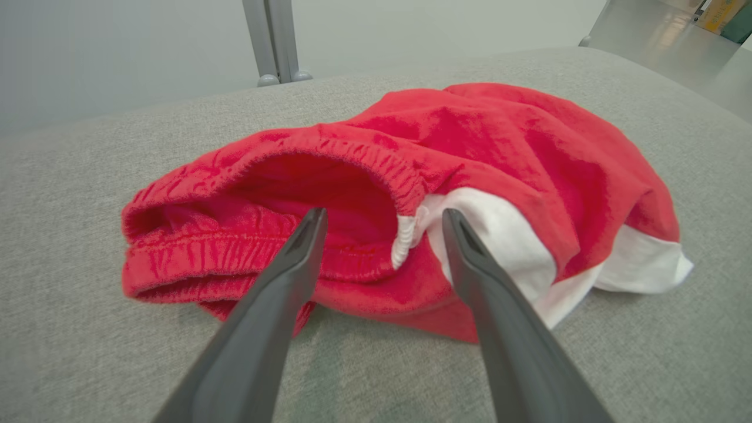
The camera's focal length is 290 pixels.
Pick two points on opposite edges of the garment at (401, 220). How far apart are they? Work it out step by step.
Physical span ≈ 23.6 cm
Opposite edges: (126, 249), (669, 192)
Apparent span = √((669 - 126)² + (249 - 192)²) = 546 px
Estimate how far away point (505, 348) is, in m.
0.061
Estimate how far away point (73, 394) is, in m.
0.103
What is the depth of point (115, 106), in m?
0.448
